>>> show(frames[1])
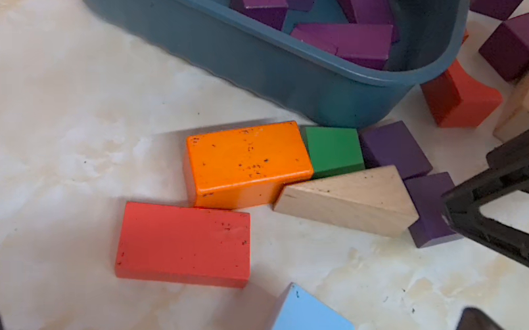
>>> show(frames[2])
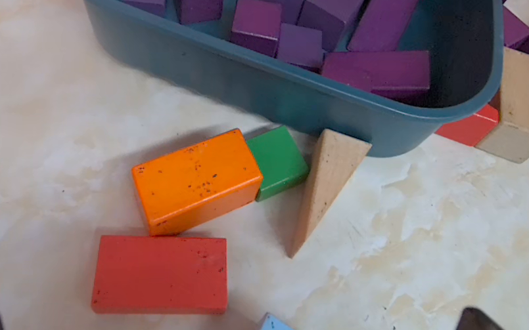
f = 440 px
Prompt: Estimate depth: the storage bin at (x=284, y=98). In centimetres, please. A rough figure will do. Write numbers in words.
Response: Twenty-three centimetres

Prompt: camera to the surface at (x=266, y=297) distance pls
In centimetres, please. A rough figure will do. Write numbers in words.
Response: Twenty-three centimetres

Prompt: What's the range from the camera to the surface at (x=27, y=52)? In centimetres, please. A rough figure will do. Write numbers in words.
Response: Twenty-six centimetres

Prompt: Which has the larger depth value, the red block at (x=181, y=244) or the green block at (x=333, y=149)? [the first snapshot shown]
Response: The green block

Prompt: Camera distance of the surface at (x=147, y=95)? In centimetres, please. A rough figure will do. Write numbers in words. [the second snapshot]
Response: Twenty-six centimetres

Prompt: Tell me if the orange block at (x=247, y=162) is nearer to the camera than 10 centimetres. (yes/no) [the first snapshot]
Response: No

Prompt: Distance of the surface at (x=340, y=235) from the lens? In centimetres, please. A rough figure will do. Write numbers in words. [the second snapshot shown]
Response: Twenty-five centimetres

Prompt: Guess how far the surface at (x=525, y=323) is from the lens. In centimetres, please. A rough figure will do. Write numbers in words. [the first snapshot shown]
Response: Twenty-four centimetres

